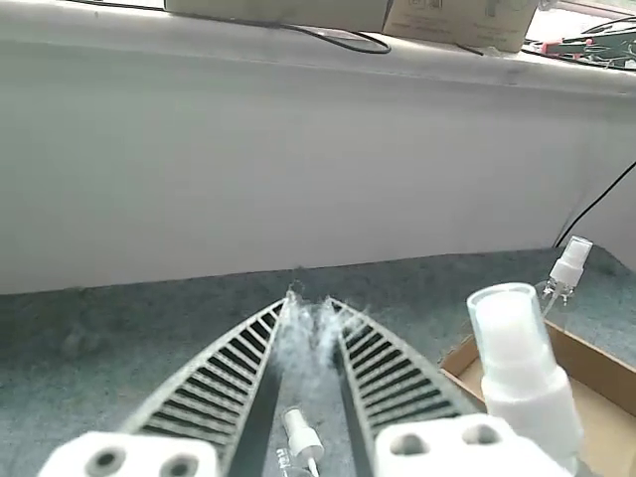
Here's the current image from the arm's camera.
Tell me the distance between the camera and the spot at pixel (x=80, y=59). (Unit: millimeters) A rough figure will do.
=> 366 millimetres.
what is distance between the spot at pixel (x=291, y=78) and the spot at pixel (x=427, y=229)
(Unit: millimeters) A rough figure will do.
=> 274 millimetres.
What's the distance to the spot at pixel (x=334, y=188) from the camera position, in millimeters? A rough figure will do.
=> 515 millimetres.
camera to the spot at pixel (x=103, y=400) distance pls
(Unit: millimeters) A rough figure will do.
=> 356 millimetres.
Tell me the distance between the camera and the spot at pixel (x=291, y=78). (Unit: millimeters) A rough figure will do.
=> 438 millimetres.
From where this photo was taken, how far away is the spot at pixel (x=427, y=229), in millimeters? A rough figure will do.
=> 595 millimetres.
